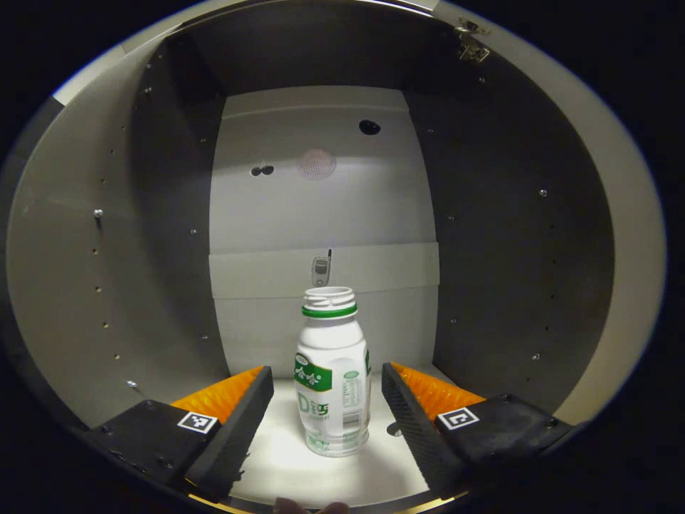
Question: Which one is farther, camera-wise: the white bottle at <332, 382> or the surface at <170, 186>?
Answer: The surface at <170, 186>.

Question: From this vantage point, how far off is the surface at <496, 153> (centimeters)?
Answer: 17.9 centimeters.

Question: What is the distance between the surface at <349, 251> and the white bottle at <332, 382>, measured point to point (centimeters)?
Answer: 22.0 centimeters.

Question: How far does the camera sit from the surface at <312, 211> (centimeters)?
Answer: 32.6 centimeters.

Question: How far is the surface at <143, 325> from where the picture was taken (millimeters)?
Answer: 142 millimeters.

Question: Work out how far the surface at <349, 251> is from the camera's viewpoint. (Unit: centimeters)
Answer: 32.9 centimeters.

